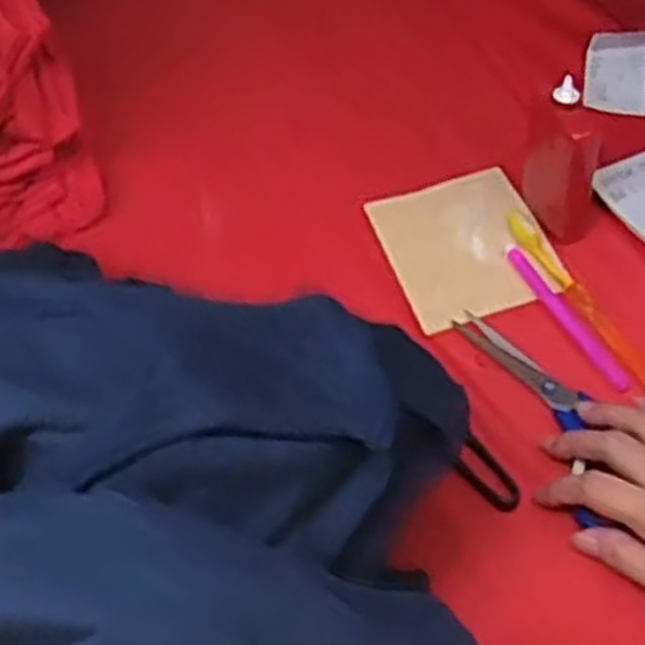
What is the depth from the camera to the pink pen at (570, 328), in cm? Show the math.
Edges: (509, 249), (628, 390)
Real size across the line of sight ≈ 11.8 cm
Size in the image = √((628 − 509)² + (390 − 249)²) = 185 px
Focal length ≈ 1010 px
Depth = focal length × real size / size in the image = 1010 × 11.8 / 185 = 64.4 cm
